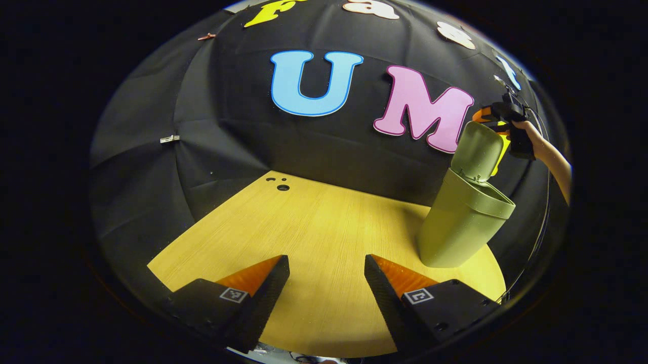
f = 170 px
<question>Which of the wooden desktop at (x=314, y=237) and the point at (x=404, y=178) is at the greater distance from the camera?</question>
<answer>point at (x=404, y=178)</answer>
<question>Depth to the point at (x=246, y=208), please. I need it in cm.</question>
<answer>52</answer>
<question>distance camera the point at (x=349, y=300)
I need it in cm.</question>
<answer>27</answer>
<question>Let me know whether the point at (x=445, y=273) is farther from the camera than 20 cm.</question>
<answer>yes</answer>
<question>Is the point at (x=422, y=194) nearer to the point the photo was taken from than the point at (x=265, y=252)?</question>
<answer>no</answer>
